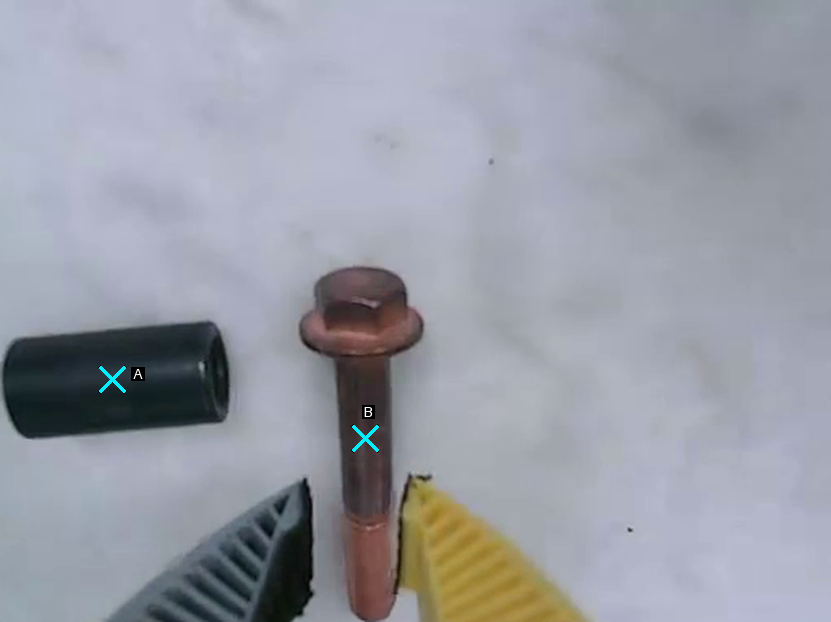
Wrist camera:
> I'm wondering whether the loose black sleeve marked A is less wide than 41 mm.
Yes.
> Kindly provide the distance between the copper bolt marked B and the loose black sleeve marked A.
Roughly 44 mm.
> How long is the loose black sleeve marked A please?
Roughly 38 mm.
